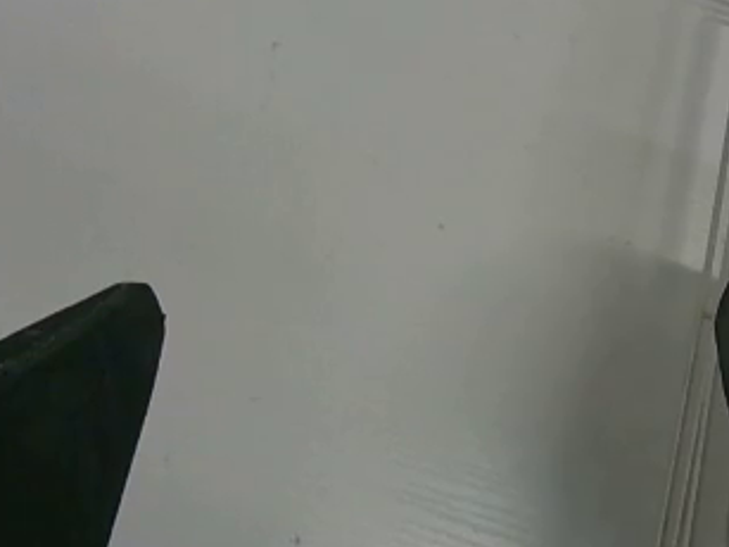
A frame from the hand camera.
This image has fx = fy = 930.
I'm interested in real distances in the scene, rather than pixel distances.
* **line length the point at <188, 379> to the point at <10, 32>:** 7.5 inches
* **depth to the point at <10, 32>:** 17.7 inches
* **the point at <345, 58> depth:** 18.2 inches
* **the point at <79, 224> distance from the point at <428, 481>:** 7.4 inches
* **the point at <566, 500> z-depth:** 15.8 inches
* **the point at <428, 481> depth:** 15.7 inches
